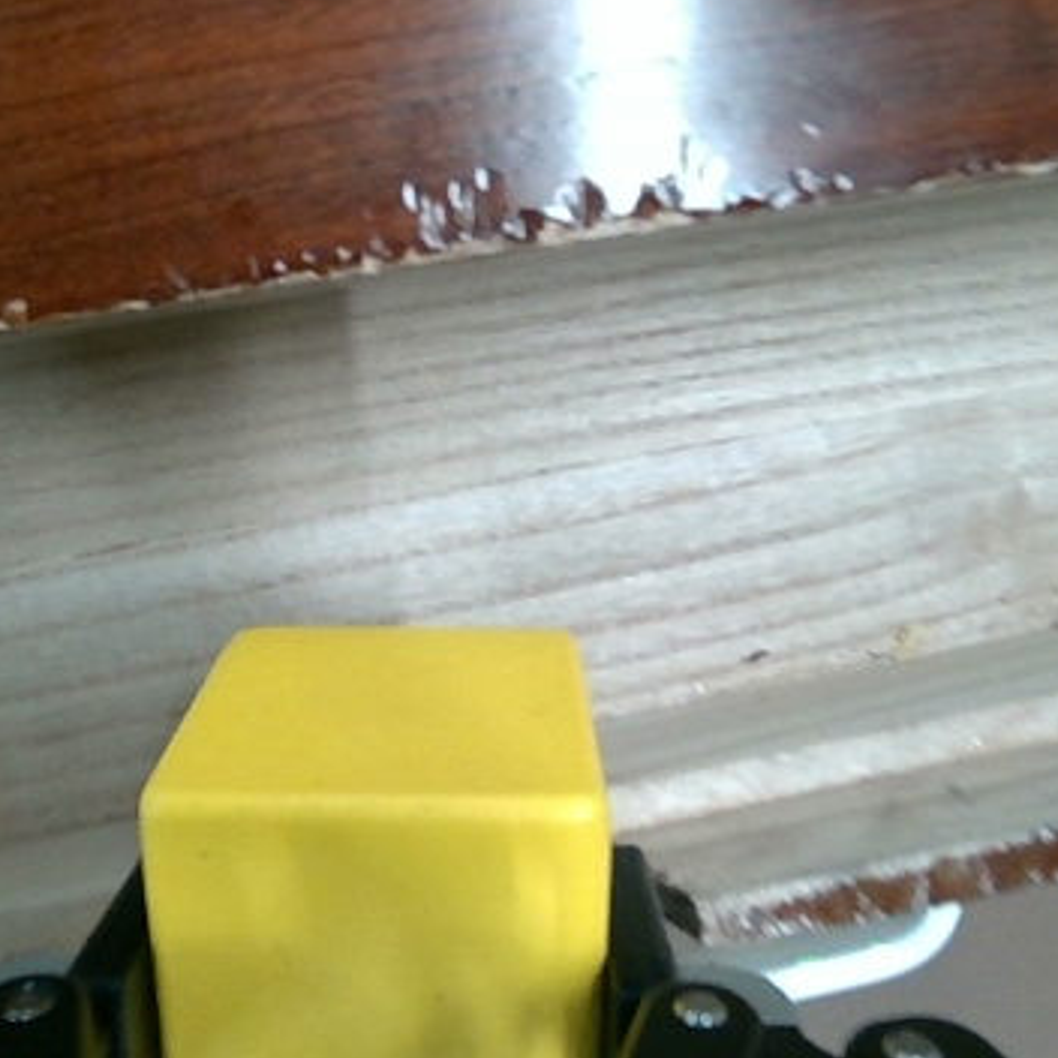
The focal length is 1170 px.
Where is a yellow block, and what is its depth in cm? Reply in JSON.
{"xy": [374, 813], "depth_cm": 12.4}
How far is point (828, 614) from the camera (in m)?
0.26
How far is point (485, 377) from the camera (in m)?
0.25
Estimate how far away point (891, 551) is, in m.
0.26
